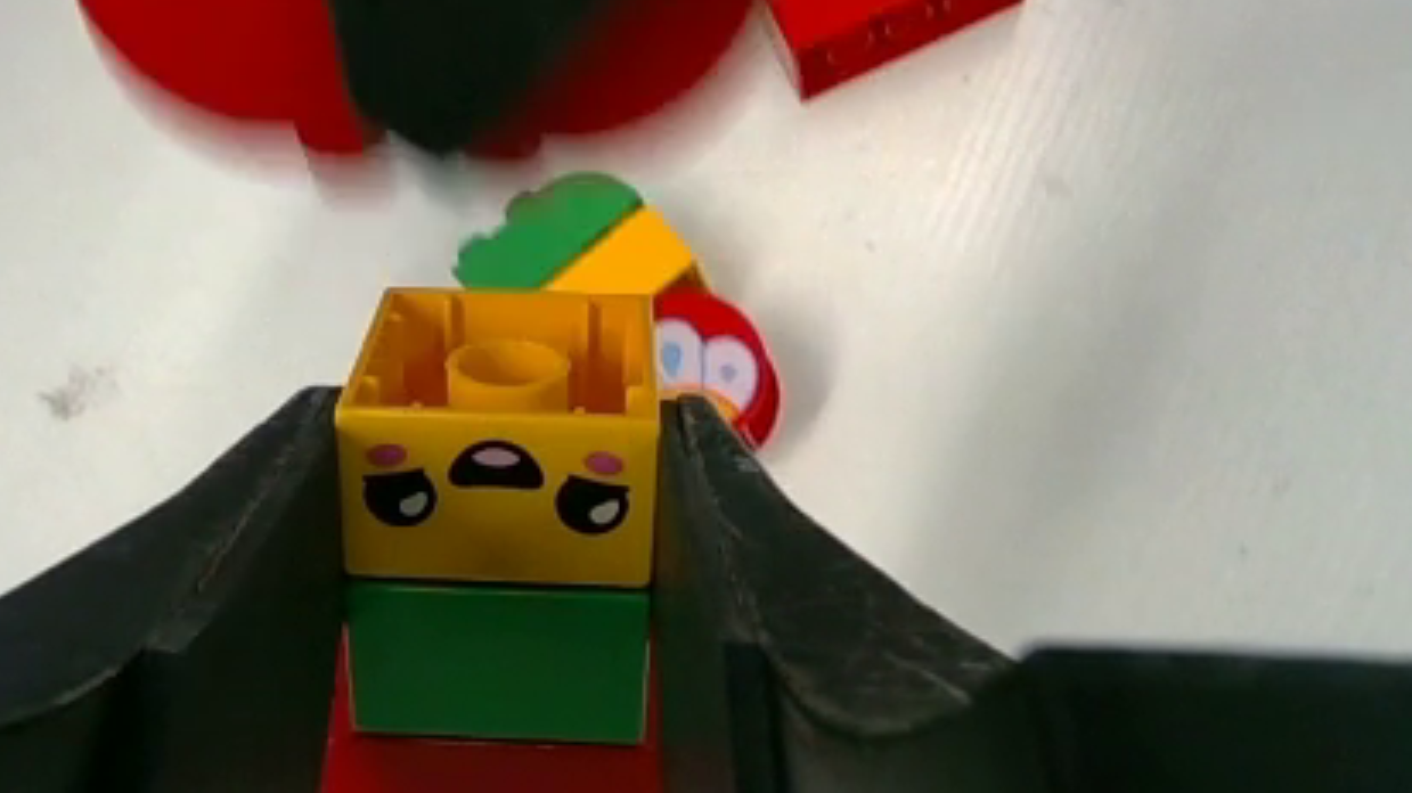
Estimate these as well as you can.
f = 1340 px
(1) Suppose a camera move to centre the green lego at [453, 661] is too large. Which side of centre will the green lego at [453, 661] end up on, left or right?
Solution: right
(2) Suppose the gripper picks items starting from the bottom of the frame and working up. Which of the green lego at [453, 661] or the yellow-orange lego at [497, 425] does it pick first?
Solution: the green lego
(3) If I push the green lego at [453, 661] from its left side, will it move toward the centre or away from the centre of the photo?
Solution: toward the centre
